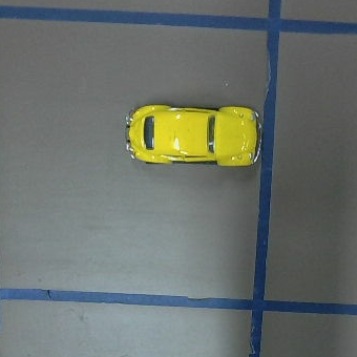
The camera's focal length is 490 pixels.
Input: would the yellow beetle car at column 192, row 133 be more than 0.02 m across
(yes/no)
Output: yes
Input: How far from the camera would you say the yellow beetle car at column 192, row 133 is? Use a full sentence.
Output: Seen from the camera, the yellow beetle car at column 192, row 133 lies at a depth of 38.6 cm.
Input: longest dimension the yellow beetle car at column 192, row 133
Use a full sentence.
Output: At full length, the yellow beetle car at column 192, row 133 measures close to 11.0 cm.
